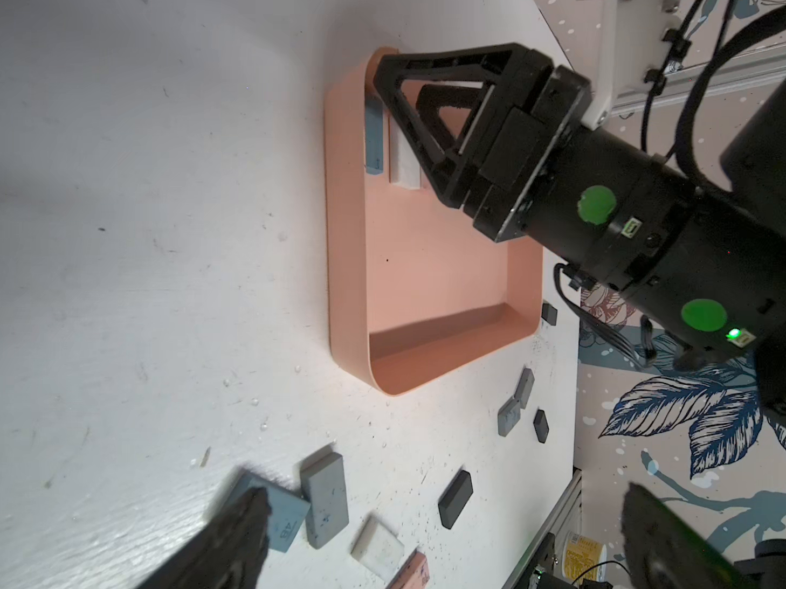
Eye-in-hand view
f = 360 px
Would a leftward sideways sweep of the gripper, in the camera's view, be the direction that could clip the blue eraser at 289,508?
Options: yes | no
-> yes
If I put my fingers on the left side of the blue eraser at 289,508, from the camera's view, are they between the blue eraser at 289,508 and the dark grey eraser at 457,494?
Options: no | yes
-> no
